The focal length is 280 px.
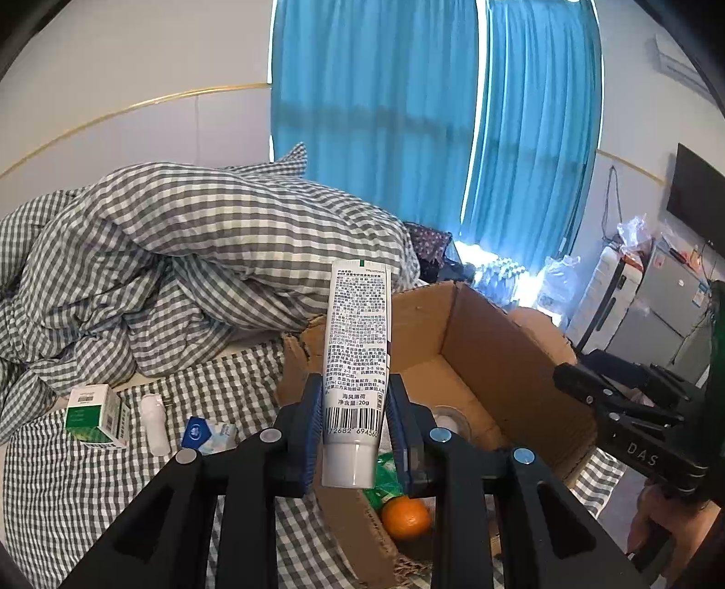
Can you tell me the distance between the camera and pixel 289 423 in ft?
0.27

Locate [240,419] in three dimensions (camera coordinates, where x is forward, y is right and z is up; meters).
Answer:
(0.352, -0.176, -0.179)

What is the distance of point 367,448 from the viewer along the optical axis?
3.87 inches

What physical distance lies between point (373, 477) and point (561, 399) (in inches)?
10.63

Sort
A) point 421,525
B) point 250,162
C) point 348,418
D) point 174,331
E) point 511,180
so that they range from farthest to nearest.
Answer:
1. point 511,180
2. point 250,162
3. point 174,331
4. point 421,525
5. point 348,418

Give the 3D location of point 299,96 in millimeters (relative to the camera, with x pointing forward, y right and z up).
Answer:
(1104, -296, 970)

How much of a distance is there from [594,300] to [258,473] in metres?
1.66

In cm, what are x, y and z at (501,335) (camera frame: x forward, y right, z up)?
(32.9, 17.8, -5.1)

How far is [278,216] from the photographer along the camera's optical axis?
307mm

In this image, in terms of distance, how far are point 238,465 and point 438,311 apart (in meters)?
0.37

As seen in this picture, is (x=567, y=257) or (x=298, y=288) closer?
(x=298, y=288)

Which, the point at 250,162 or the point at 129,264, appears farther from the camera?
the point at 250,162

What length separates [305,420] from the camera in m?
0.08

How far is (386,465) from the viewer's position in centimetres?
27.6

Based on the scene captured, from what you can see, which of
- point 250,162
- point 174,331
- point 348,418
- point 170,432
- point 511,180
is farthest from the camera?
point 511,180

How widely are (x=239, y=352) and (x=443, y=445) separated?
17.46 inches

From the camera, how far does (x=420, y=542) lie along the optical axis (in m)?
0.22

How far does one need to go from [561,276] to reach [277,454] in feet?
5.83

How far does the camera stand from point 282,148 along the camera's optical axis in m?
1.22

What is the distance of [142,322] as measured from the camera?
1.230 feet

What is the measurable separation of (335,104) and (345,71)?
21.1cm

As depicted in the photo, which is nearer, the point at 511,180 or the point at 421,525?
the point at 421,525

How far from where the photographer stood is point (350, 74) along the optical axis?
3.819ft
